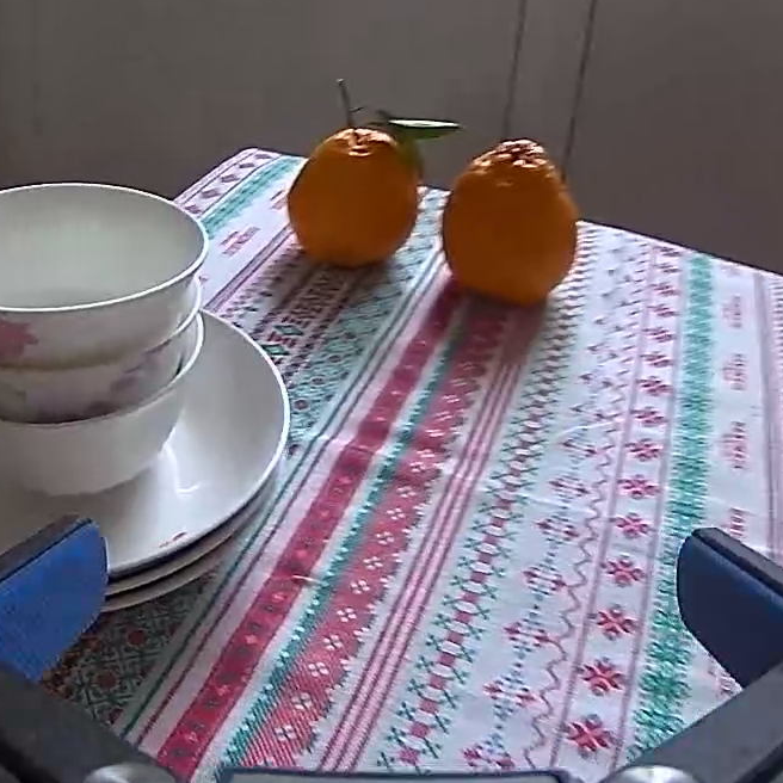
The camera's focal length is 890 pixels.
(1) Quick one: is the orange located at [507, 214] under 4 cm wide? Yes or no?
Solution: no
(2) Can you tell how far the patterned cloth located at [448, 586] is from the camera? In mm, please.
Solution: 338 mm
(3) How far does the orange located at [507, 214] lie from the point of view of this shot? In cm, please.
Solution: 48 cm
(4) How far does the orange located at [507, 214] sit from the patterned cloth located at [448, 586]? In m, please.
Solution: 0.22 m
